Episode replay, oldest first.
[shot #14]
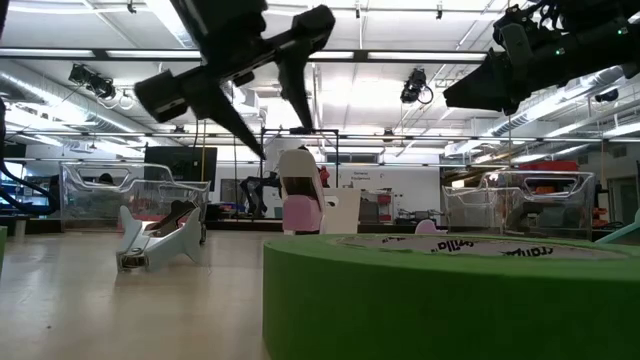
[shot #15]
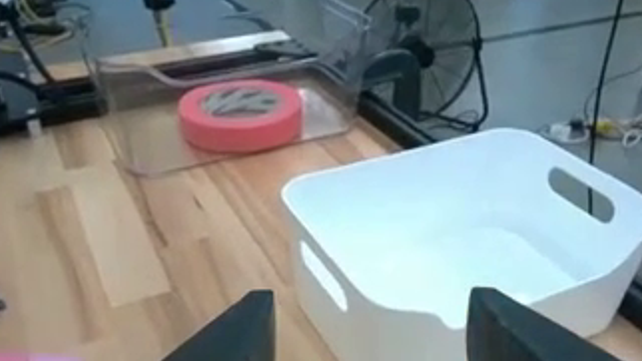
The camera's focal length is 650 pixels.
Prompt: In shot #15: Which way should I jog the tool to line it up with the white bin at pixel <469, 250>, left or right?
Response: To center on the white bin at pixel <469, 250>, the arm must translate right.

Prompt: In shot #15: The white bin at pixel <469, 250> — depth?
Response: Seen from the camera, the white bin at pixel <469, 250> lies at a depth of 47.3 centimeters.

